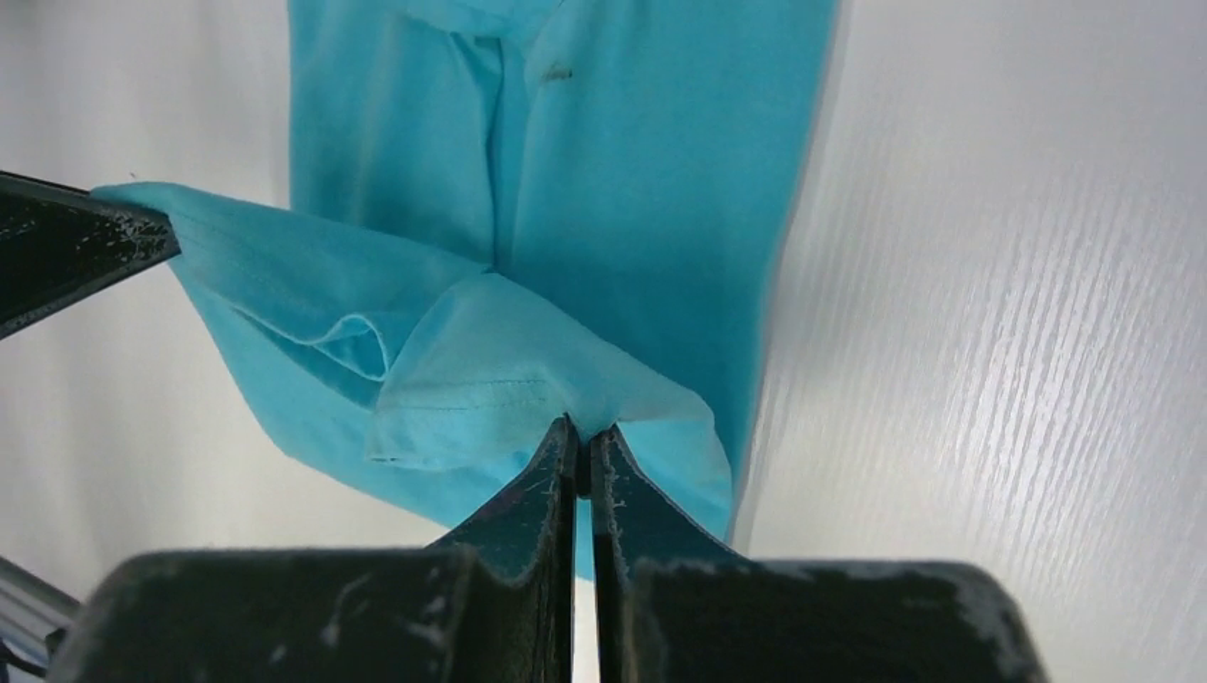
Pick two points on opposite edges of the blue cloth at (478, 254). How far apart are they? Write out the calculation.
Real size: about 19.1 cm
Edge pixels: (182, 241), (773, 268)
Apparent size = sqrt((773 - 182)^2 + (268 - 241)^2) = 592 px
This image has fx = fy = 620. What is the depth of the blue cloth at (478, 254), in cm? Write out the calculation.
Distance = focal length * real size / apparent size = 620 * 19.1 / 592 = 20.0 cm
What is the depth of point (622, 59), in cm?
19.8
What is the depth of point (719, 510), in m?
0.218
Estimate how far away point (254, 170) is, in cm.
28.6
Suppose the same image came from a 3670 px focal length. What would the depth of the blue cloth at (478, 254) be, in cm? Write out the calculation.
Distance = focal length * real size / apparent size = 3670 * 19.1 / 592 = 118.4 cm
